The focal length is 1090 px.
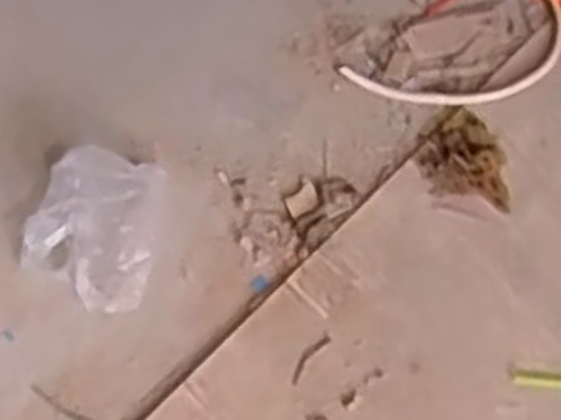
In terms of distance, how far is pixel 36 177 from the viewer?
1.304 metres

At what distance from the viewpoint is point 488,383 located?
1.287m

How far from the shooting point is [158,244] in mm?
1301

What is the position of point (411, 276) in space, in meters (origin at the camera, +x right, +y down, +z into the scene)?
(0.154, 0.078, 1.328)

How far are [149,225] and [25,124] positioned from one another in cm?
20.3

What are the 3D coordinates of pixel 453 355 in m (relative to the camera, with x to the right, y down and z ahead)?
(0.197, 0.166, 1.295)

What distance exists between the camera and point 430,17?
1.468 meters

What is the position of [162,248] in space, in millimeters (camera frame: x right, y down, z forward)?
(-142, 46, 1298)

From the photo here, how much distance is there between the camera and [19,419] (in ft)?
3.990

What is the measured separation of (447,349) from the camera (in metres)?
1.296

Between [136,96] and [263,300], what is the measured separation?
30.3cm

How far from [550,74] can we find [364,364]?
1.524ft

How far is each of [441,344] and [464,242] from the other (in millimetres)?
130

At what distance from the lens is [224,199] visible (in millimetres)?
1337

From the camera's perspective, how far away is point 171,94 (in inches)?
53.94

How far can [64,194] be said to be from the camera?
4.063ft

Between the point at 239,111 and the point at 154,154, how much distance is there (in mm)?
125

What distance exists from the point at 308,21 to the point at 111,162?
354 mm
